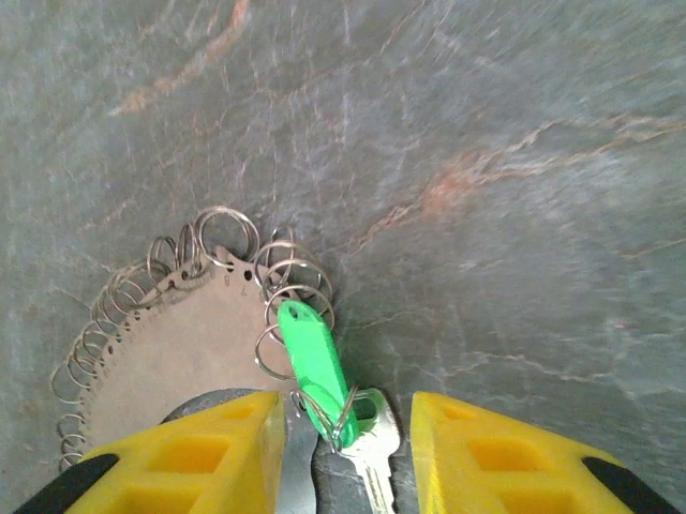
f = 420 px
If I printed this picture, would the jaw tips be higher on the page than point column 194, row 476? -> Yes.
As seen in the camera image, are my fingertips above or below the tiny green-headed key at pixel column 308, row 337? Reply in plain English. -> In the camera image, the fingertips are below the tiny green-headed key at pixel column 308, row 337.
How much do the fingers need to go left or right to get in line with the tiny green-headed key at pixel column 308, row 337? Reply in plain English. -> For the tiny green-headed key at pixel column 308, row 337: 0.5 inches left.
